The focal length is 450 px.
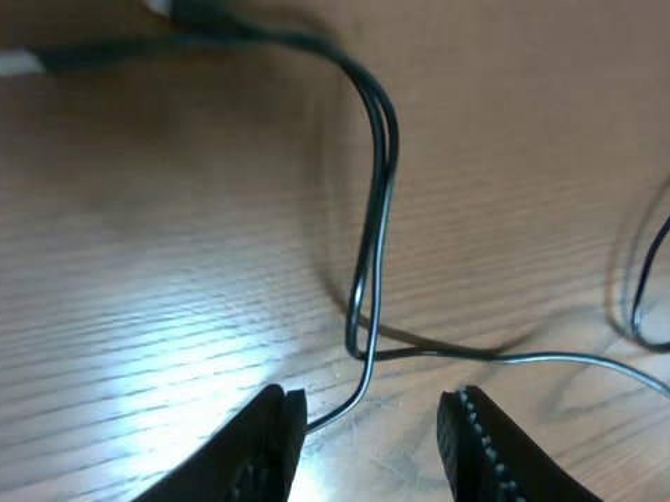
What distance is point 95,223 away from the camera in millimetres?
161

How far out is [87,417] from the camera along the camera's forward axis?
17.0 cm

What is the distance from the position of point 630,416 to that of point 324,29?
298 millimetres

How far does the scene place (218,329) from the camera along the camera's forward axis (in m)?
0.18

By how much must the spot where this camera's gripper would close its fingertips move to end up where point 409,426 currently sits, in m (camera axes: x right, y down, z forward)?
(0.030, 0.053, 0.126)

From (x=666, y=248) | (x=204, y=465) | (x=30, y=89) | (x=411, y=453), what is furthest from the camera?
(x=666, y=248)

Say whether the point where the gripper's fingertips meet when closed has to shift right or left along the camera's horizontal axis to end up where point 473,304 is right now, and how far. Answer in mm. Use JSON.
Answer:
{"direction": "right", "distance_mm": 63}

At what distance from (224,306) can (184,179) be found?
50mm

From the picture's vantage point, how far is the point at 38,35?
14.7 centimetres

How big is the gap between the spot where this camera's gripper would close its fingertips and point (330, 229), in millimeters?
105

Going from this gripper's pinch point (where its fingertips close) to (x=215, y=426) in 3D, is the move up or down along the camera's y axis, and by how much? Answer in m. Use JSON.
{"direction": "down", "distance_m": 0.037}

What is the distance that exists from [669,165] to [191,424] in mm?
295

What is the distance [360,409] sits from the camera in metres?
0.21

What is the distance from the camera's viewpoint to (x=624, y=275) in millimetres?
258

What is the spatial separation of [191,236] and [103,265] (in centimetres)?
3.0

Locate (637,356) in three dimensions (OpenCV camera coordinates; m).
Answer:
(0.195, 0.068, 0.275)

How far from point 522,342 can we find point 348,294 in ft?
0.35

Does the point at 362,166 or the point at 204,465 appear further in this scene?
the point at 362,166

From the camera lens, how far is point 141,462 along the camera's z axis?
7.05 inches

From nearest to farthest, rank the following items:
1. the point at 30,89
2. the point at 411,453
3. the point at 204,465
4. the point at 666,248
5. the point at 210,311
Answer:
the point at 204,465
the point at 30,89
the point at 210,311
the point at 411,453
the point at 666,248

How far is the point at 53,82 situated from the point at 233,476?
14.3 cm

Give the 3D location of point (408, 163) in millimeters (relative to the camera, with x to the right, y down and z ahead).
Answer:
(32, -38, 197)

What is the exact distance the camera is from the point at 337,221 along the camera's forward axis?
7.50 inches

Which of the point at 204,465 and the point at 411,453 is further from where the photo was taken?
the point at 411,453

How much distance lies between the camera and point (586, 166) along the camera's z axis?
0.23 m

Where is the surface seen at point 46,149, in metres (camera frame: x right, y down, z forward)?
(-0.092, -0.033, 0.153)

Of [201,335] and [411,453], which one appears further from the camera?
[411,453]
